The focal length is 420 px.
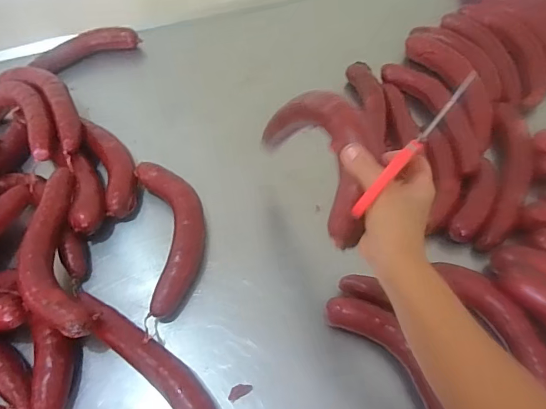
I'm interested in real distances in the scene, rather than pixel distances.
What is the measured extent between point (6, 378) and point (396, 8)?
123.7 centimetres

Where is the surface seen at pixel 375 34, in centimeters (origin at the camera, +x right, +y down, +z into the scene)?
(29.5, -48.1, 127.0)

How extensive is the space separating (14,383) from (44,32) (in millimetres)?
2427

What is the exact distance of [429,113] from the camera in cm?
74.5

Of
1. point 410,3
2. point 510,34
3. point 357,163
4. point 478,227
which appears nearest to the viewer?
point 357,163

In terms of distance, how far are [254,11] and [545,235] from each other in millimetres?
996

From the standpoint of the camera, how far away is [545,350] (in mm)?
465

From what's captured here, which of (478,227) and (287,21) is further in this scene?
(287,21)

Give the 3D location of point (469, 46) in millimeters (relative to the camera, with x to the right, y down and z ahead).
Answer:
(388, -305, 866)

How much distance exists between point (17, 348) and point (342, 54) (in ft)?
3.73

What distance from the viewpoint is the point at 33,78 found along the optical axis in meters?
0.78

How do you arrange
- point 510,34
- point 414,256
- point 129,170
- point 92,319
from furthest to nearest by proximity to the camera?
1. point 510,34
2. point 129,170
3. point 92,319
4. point 414,256

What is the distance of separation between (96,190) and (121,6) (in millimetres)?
2190

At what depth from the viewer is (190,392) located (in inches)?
17.80

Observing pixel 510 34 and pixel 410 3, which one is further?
pixel 410 3

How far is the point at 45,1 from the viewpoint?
2.34 metres

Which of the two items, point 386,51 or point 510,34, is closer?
point 510,34

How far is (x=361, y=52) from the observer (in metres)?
1.30

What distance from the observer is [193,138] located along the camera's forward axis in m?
0.75

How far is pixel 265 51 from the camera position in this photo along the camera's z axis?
4.261 ft

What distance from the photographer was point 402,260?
344 mm

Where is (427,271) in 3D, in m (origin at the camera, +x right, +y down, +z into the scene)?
(0.129, 0.058, 0.344)

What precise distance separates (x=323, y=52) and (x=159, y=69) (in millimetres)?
571
